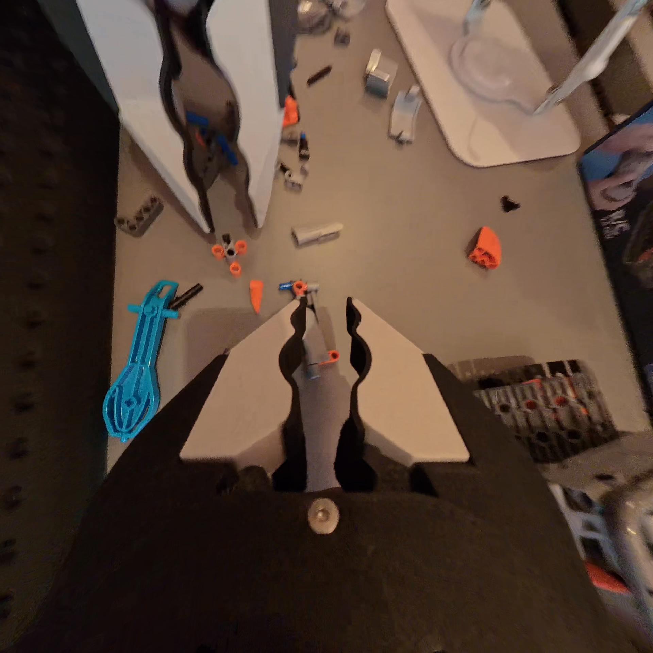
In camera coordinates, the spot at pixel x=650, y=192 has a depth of 236 mm.
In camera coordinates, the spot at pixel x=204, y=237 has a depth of 197 mm.
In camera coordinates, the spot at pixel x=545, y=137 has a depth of 290 mm.
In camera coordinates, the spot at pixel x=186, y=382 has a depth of 173 mm.
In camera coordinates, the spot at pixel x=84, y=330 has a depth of 155 mm.
